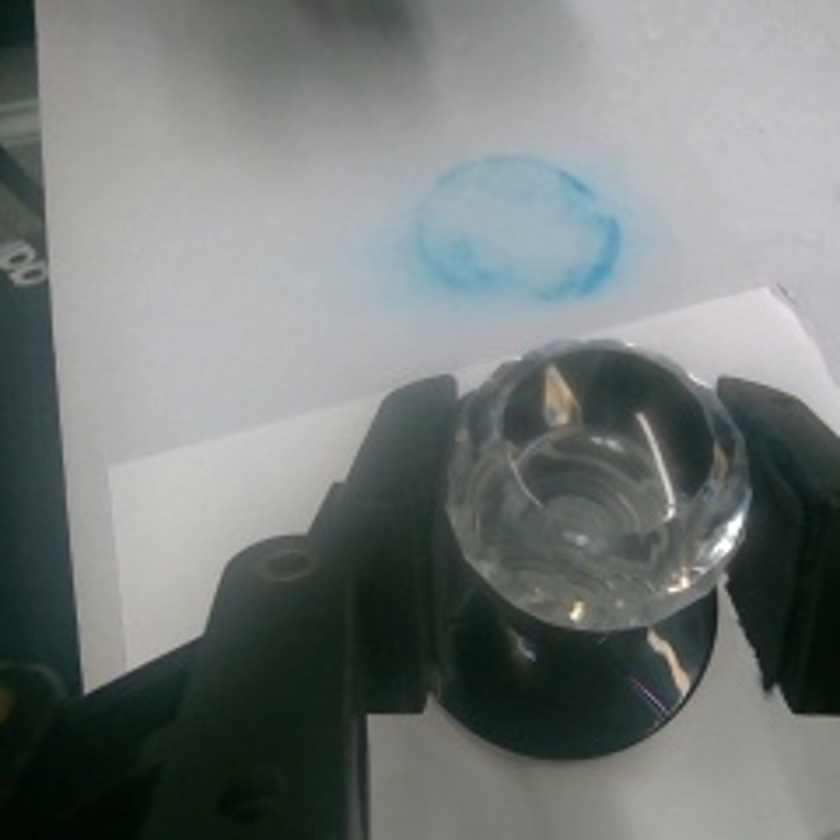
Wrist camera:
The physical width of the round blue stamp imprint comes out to 2 inches.
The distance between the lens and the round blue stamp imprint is 7 inches.
